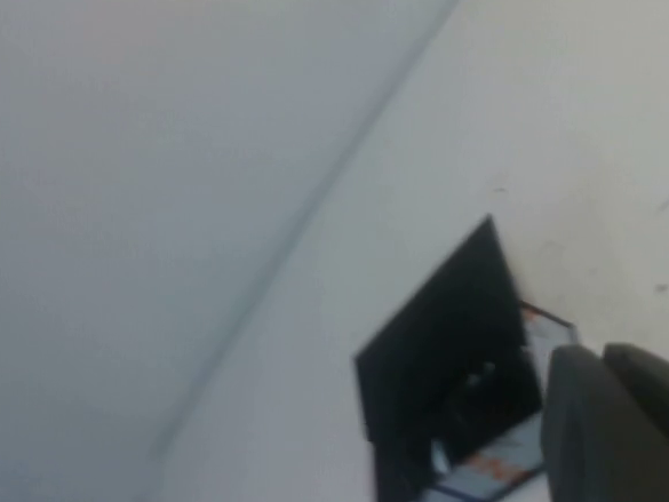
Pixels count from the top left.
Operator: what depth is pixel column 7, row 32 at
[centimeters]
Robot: 67.1 centimeters
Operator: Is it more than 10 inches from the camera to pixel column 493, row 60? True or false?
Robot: true
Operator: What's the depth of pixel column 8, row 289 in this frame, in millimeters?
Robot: 818 millimeters
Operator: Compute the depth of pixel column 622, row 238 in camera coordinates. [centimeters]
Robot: 36.4 centimeters
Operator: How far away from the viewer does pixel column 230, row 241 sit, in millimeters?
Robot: 851 millimeters
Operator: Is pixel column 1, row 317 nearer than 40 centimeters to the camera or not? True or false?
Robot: false
